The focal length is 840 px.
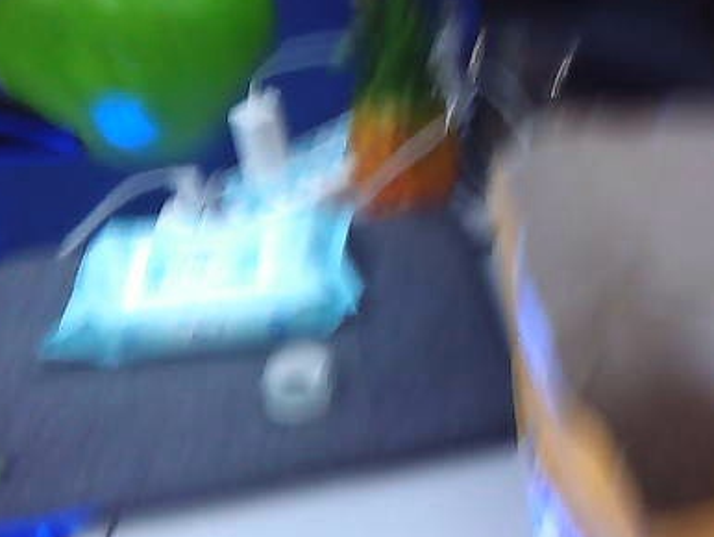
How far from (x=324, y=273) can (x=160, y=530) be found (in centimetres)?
21.6

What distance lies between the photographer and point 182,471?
0.540 metres

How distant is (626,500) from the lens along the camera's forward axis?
15.8 centimetres

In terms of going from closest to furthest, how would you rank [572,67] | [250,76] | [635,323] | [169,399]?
[250,76] < [635,323] < [169,399] < [572,67]

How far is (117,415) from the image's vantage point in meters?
0.589

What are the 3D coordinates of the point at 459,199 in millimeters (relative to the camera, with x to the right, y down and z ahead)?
(94, -64, 766)

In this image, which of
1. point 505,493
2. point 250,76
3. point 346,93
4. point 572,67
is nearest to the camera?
point 250,76

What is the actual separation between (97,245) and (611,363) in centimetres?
47.7

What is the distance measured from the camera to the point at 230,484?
20.83 inches

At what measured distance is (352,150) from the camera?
2.487ft

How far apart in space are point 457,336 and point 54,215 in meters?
0.395

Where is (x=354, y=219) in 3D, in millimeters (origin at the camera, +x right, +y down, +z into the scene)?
(-2, -44, 748)

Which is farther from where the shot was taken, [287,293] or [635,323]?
[287,293]

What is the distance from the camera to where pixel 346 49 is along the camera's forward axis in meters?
0.722

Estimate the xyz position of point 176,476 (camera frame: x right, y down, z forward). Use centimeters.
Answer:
(-11.4, 13.1, 53.6)

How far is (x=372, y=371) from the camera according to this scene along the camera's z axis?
586mm

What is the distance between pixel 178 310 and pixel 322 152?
29.6 centimetres

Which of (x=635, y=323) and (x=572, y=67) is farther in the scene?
(x=572, y=67)

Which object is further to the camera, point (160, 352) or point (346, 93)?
point (346, 93)

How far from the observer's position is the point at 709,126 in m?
0.280

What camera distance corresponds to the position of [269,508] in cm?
53.4

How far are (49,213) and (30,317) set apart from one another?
117 mm

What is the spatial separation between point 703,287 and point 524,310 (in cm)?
11.2
